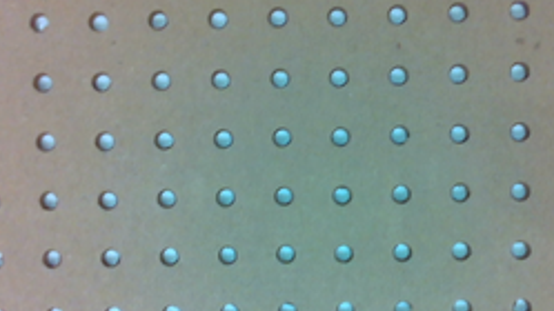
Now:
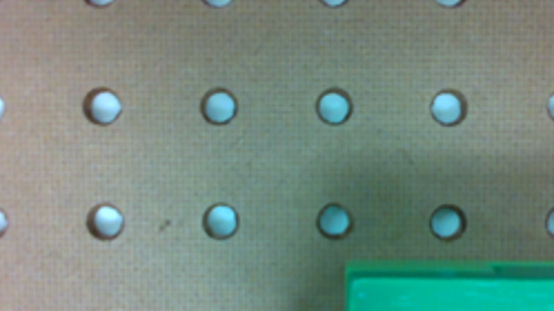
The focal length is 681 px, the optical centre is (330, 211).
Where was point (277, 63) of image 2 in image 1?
[259, 291]
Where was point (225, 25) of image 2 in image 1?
[233, 273]
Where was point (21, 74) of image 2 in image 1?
[132, 299]
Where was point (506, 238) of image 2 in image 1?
out of view
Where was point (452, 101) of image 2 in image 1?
[348, 306]
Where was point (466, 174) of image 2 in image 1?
out of view
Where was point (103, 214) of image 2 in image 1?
out of view
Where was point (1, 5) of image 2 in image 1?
[122, 266]
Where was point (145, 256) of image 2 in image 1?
out of view
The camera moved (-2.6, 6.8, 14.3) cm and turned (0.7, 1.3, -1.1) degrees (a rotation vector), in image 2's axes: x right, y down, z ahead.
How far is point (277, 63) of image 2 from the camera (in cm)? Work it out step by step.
In image 1: (259, 291)
Lens distortion: small
Corrected for the turn = (259, 291) rotated by (-0.7, -1.3, 1.1) degrees = (242, 298)
Disparity in y = 298 - 63 = 235 px
Pixels from centre = 298 - 211 = 87 px
Depth = (focal length × move down - pixels from centre × move ahead) / disparity = (681 × 6.8 - 87 × 14.3) / 235 = (4630.8 - 1244.1) / 235 = 3386.7 / 235 = 14.4 cm
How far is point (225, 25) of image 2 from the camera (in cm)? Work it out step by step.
In image 1: (233, 273)
Lens distortion: small
Corrected for the turn = (233, 273) rotated by (-0.7, -1.3, 1.1) degrees = (216, 280)
Disparity in y = 280 - 25 = 255 px
Pixels from centre = 280 - 211 = 69 px
Depth = (focal length × move down - pixels from centre × move ahead) / disparity = (681 × 6.8 - 69 × 14.3) / 255 = (4630.8 - 986.7) / 255 = 3644.1 / 255 = 14.3 cm
